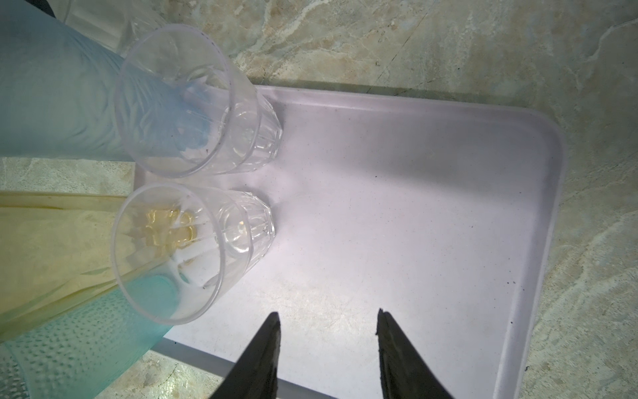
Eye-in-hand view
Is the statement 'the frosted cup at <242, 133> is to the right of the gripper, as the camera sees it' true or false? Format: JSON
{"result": "false"}

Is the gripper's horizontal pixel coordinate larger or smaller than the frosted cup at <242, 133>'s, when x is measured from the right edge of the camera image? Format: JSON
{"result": "smaller"}

